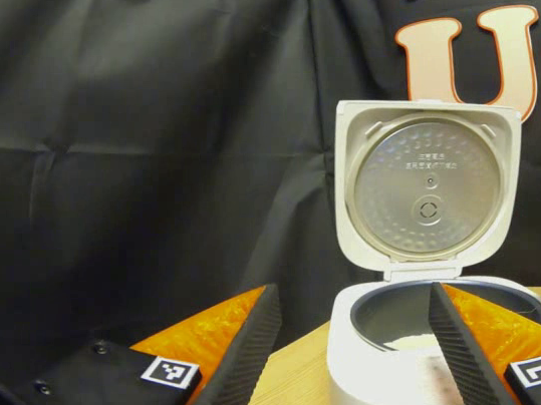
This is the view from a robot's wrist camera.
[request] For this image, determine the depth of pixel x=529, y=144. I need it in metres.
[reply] 0.483 m
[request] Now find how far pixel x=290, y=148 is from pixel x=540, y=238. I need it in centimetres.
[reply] 67.2 cm
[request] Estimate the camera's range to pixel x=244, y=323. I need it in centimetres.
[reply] 12.1 cm
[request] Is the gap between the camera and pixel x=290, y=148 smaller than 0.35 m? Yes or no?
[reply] no
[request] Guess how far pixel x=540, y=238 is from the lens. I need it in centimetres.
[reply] 51.4 cm
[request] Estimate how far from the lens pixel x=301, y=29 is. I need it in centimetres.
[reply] 87.1 cm
